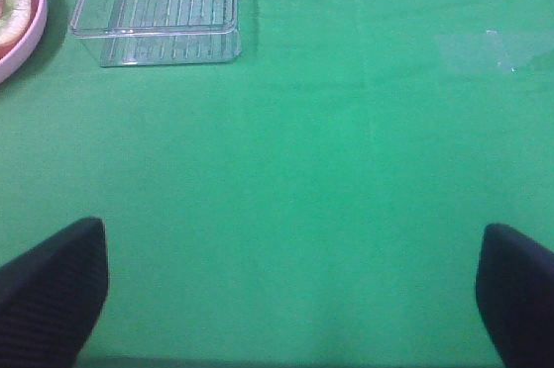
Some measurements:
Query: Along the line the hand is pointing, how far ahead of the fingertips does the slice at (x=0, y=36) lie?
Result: 32.7 cm more.
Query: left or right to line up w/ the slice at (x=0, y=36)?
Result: Left for the slice at (x=0, y=36).
